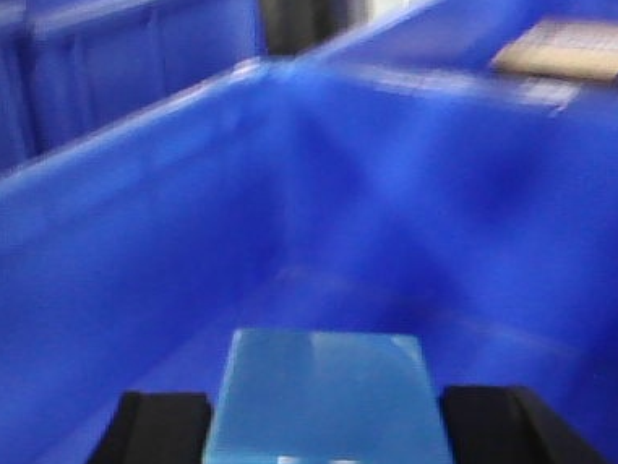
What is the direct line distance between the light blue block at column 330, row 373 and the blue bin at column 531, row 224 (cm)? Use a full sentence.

Measured in 3D, the distance from the light blue block at column 330, row 373 to the blue bin at column 531, row 224 is 40.7cm.

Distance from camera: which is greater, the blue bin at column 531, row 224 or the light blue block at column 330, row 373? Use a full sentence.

As for the blue bin at column 531, row 224 and the light blue block at column 330, row 373, the farther away is the blue bin.

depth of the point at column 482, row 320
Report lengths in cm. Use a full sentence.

The point at column 482, row 320 appears at a camera distance of 53.6cm.

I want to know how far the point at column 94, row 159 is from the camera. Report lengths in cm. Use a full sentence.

Measured from the camera, the point at column 94, row 159 is 41.4cm away.

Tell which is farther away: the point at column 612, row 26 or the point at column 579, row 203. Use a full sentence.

Of the two, the point at column 612, row 26 and the point at column 579, row 203, the farther is the point at column 612, row 26.

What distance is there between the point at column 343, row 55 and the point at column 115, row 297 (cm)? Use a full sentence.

The real-world distance between the point at column 343, row 55 and the point at column 115, row 297 is approximately 27.9cm.

